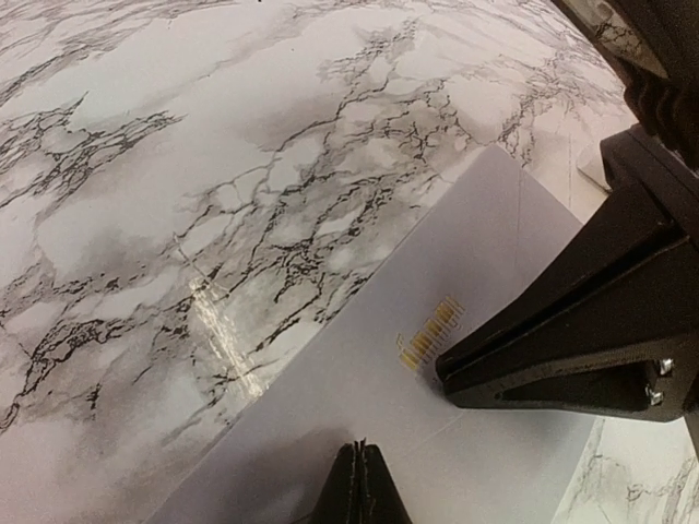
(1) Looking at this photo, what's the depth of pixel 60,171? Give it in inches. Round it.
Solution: 4 in.
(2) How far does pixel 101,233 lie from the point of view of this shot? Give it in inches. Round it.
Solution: 4 in.
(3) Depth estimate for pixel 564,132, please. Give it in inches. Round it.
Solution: 8 in.
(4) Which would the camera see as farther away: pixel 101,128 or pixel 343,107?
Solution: Pixel 343,107.
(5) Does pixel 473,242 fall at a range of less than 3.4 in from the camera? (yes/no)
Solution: No.
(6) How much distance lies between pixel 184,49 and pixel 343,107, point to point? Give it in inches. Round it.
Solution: 4 in.
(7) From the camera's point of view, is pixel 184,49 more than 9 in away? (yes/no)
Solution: No.
